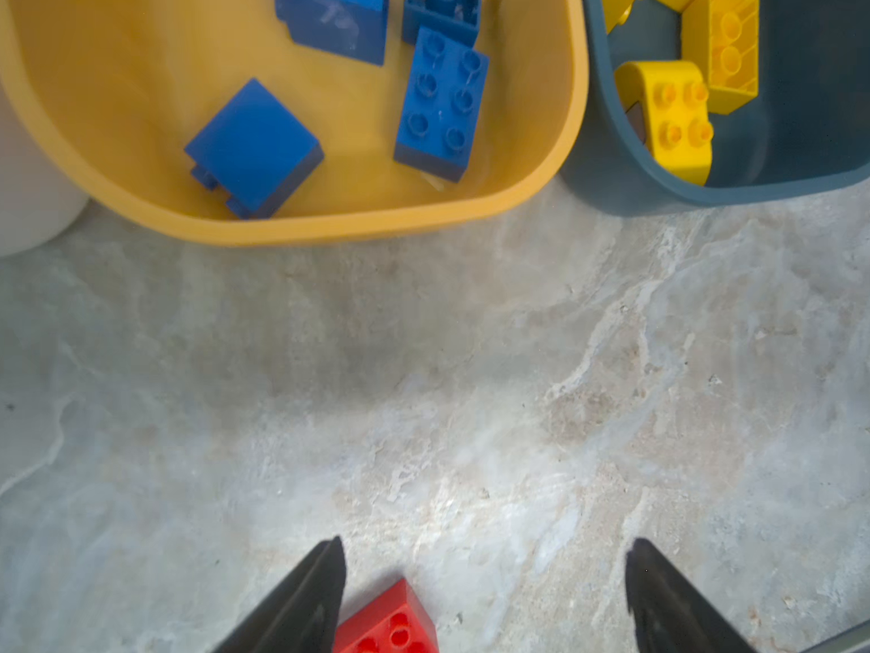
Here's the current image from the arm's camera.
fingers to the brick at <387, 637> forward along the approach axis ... 32 mm
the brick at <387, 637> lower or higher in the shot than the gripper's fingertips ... lower
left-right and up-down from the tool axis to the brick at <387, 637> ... left by 41 mm and down by 92 mm
